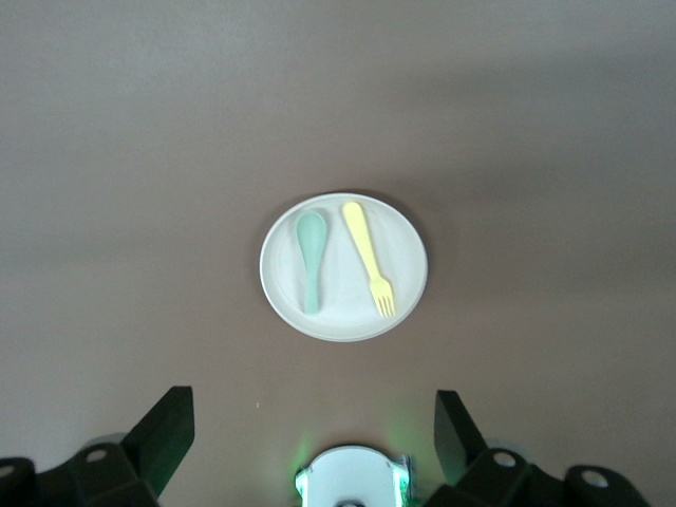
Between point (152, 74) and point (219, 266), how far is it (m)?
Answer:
Best guess: 0.225 m.
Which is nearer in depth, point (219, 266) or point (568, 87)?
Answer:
That's point (568, 87).
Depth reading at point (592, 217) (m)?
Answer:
Somewhere near 0.487 m.
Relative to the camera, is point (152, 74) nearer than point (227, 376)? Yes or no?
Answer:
Yes.
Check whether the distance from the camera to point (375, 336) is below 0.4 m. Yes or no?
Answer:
No.
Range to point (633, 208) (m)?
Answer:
That's 0.483 m.
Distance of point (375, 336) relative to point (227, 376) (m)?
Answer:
Close to 0.223 m.
